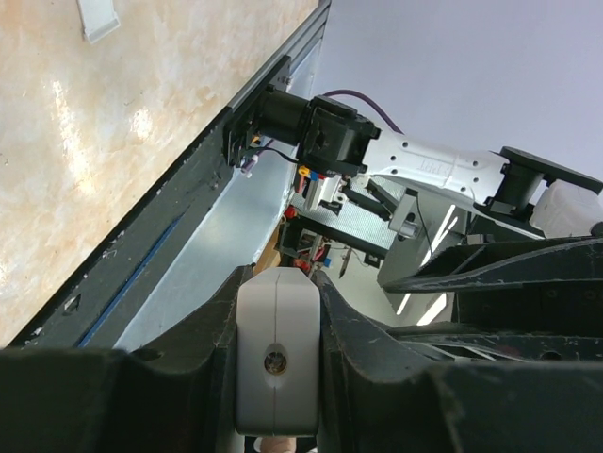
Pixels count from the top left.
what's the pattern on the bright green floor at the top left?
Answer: it's not green, it's beige with a marbled look
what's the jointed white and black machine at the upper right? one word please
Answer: robot
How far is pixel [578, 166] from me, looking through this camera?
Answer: About 0.790m.
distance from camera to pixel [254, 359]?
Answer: About 0.092m from the camera.
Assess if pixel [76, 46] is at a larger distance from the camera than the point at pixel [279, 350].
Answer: yes
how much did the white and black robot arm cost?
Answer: can't tell from the photo
